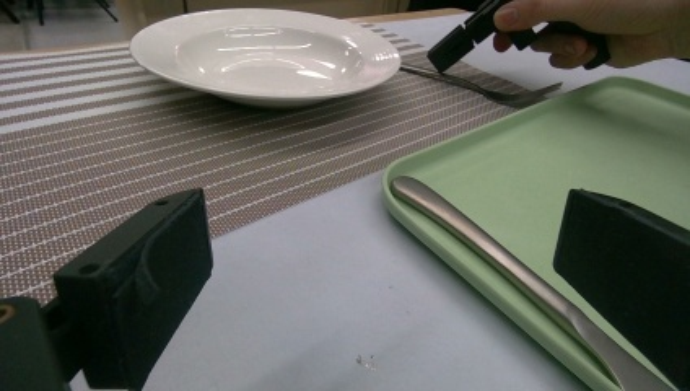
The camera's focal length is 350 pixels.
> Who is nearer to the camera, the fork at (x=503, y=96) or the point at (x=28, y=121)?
the point at (x=28, y=121)
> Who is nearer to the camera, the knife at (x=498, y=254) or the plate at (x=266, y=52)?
the knife
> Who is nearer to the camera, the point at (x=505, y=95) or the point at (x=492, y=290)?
the point at (x=492, y=290)
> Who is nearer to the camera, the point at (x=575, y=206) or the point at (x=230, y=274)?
the point at (x=575, y=206)
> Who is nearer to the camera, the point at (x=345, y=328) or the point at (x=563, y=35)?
the point at (x=345, y=328)
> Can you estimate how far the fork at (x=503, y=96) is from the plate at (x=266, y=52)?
about 9.2 inches
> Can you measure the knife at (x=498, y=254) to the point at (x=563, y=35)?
about 9.7 inches
